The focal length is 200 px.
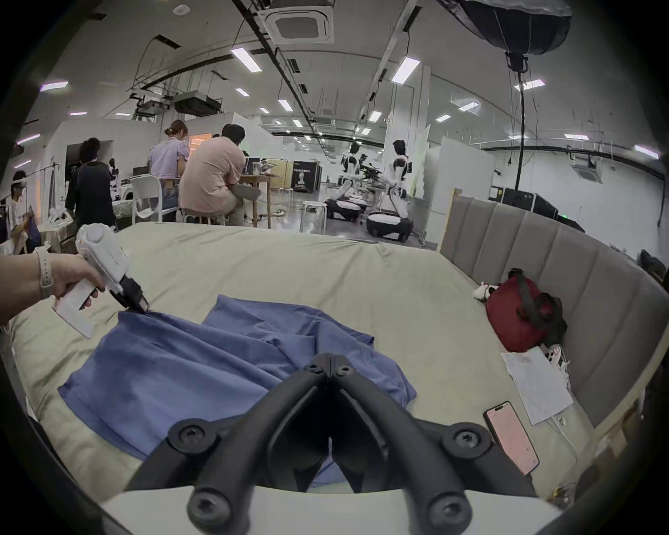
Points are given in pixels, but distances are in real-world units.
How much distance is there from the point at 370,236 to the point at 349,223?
0.745 meters

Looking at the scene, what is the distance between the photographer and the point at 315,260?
69.3 cm

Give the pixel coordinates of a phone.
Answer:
(509,437)

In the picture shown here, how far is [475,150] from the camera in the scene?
203.6cm

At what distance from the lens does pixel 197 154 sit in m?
1.085

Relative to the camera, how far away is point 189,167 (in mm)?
1112

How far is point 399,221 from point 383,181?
84.1 centimetres

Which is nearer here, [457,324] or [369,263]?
[457,324]

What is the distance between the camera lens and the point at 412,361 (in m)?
0.329

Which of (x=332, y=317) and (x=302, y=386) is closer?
(x=302, y=386)

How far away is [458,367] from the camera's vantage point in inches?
12.42

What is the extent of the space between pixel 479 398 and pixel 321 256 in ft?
2.124

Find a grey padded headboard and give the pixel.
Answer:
[543,246]

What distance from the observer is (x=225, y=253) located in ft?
2.089

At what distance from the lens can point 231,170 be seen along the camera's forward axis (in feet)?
3.924

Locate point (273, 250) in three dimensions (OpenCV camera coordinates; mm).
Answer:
(-229, -65, 722)

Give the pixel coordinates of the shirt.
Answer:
[181, 362]

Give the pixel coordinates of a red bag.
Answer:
[518,315]

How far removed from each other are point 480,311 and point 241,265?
2.532ft

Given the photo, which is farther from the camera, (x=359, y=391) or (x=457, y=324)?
(x=457, y=324)

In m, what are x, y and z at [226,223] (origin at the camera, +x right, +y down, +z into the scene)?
(-0.894, -0.372, 1.463)
